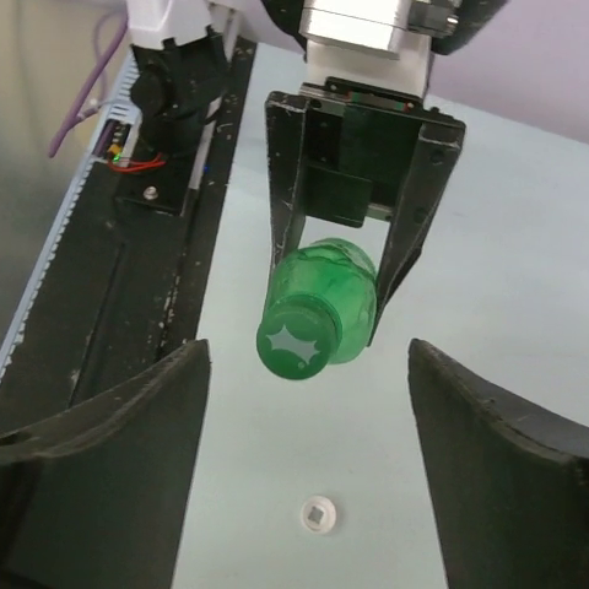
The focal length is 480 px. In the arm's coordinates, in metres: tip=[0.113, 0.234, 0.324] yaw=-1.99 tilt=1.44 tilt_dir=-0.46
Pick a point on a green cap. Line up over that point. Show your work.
Green cap: pixel (296, 334)
Going straight down, the gripper lands at: (200, 498)
Offset right in the picture ≈ 0.003 m
Offset up in the picture ≈ 0.020 m
Picture right, in the arm's axes = (cos(yaw), sin(yaw)) = (cos(-1.99), sin(-1.99)) = (-0.407, -0.913)
Picture up, in the arm's axes = (-sin(yaw), cos(yaw)) = (0.913, -0.407)
Move = offset right · picture right + offset up · picture up = 0.003 · (-0.407, -0.913) + 0.020 · (0.913, -0.407) = (0.017, -0.011) m
New position = tip + move = (0.113, 0.234) + (0.017, -0.011) = (0.130, 0.223) m
Length of the move = √(0.017² + (-0.011)²) = 0.02025 m
Lined up to begin with (within 0.02 m)? 0.02025 ≥ 0.02, so no
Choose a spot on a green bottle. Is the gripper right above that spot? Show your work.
Green bottle: pixel (320, 307)
Going straight down, the gripper lands at: (200, 498)
Offset right in the picture ≈ 0.014 m
Offset up in the picture ≈ 0.033 m
Picture right, in the arm's axes = (cos(yaw), sin(yaw)) = (cos(-1.99), sin(-1.99)) = (-0.407, -0.913)
Picture up, in the arm's axes = (-sin(yaw), cos(yaw)) = (0.913, -0.407)
Move = offset right · picture right + offset up · picture up = 0.014 · (-0.407, -0.913) + 0.033 · (0.913, -0.407) = (0.024, -0.026) m
New position = tip + move = (0.113, 0.234) + (0.024, -0.026) = (0.137, 0.208) m
Length of the move = √(0.024² + (-0.026)²) = 0.035 m
Lined up (within 0.02 m)? 0.035 ≥ 0.02, so no
